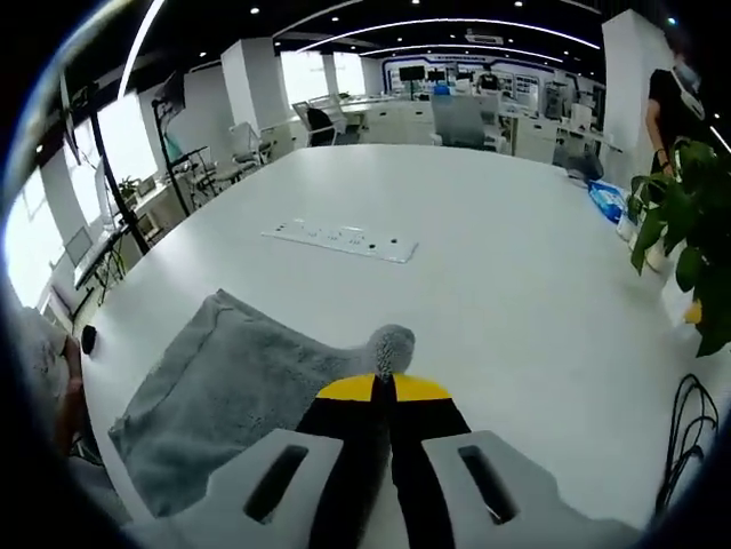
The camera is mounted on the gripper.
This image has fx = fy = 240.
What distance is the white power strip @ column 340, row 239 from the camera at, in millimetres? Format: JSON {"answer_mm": 381}
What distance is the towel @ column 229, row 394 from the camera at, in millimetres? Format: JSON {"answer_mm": 198}
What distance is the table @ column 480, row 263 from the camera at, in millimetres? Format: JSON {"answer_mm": 305}
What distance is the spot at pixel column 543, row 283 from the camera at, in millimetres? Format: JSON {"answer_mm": 263}
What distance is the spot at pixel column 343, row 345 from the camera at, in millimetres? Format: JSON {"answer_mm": 239}
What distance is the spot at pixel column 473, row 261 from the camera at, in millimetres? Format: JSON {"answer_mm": 310}
